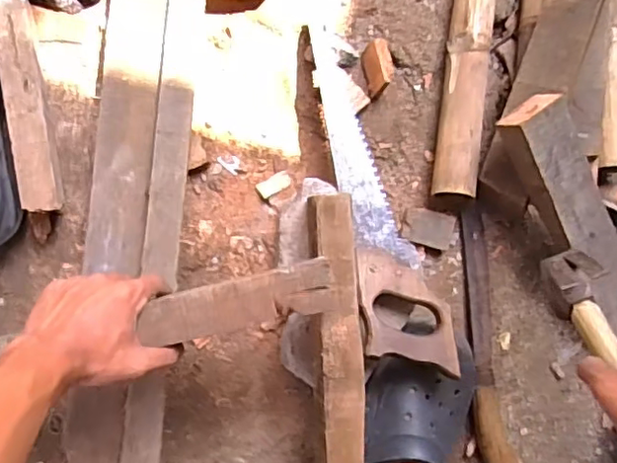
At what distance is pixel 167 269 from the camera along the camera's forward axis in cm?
62.5

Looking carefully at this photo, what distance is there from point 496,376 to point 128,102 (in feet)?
1.764

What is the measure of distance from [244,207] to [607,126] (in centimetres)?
43.6

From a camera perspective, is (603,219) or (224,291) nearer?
(224,291)

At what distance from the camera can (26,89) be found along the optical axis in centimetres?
60.2

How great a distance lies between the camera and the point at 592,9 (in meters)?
0.693

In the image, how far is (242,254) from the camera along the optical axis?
700 mm

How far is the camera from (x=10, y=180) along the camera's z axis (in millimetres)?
611

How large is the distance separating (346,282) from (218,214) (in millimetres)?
194

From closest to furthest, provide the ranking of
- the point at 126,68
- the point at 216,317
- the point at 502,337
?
the point at 216,317 → the point at 126,68 → the point at 502,337

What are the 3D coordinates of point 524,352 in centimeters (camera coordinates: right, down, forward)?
(26.4, 14.9, 76.6)

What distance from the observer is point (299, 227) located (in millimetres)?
643

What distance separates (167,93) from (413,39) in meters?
0.314

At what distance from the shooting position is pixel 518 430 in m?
0.755

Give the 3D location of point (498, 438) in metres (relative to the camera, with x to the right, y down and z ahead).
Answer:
(0.218, 0.240, 0.721)

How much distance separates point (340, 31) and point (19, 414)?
56.7 cm

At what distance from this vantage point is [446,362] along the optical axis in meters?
0.618

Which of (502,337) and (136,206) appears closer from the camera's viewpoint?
(136,206)

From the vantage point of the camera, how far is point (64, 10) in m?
0.669

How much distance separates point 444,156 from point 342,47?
7.09 inches

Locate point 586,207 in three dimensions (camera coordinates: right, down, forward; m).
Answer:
(0.304, -0.026, 0.688)

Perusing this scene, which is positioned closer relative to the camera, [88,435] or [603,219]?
[88,435]

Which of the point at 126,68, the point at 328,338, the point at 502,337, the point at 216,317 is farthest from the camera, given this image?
the point at 502,337
